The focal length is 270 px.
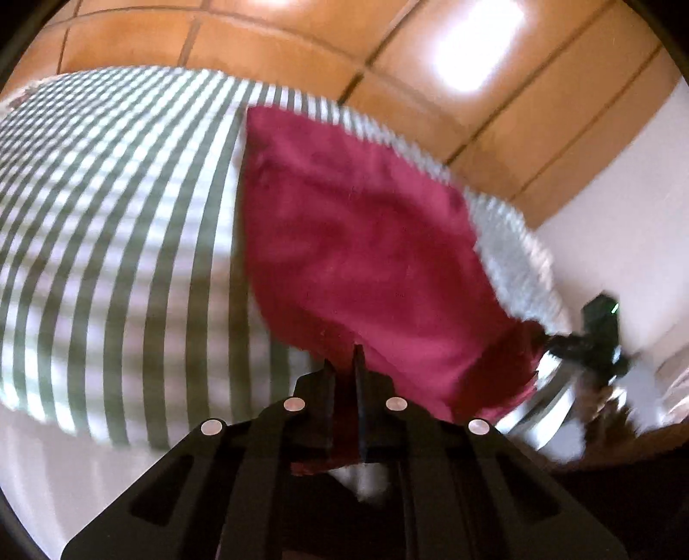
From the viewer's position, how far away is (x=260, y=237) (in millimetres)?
199

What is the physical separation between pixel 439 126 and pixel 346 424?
0.751 meters

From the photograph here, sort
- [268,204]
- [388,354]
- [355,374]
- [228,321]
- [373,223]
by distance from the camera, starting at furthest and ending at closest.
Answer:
1. [373,223]
2. [268,204]
3. [388,354]
4. [228,321]
5. [355,374]

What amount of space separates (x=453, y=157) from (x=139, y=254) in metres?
0.820

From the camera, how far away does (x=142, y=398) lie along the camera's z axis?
10.5cm

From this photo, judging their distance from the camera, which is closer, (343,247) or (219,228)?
(219,228)

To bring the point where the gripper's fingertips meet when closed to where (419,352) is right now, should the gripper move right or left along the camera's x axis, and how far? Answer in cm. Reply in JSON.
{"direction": "right", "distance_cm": 6.0}

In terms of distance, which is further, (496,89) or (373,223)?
(496,89)

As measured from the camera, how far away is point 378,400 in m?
0.082

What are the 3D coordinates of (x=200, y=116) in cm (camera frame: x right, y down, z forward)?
(-19.3, -22.8, 26.4)

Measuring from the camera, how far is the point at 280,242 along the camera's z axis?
199 millimetres

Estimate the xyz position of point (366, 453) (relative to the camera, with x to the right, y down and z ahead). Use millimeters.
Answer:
(6, 47, 64)

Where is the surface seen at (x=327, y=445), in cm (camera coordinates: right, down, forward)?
(-0.5, 4.3, 6.3)

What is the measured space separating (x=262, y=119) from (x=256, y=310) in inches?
10.71

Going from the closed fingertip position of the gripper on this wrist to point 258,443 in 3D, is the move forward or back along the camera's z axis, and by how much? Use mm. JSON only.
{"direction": "back", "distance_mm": 72}

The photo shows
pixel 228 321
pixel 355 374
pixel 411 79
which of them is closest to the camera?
pixel 355 374

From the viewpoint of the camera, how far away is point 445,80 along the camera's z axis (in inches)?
18.78

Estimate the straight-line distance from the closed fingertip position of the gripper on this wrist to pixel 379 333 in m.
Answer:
0.061

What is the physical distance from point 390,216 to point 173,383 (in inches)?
10.23

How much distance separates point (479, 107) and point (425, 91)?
0.178 m

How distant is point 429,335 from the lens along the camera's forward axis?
212mm

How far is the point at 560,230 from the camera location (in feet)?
3.197

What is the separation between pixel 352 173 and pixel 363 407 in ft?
0.932

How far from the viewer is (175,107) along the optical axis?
0.819 feet

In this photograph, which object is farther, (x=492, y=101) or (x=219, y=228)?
(x=492, y=101)

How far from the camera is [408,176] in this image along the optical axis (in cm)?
36.6

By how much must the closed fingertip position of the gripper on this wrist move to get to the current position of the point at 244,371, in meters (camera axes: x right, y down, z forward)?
(-0.061, 0.017, 0.019)
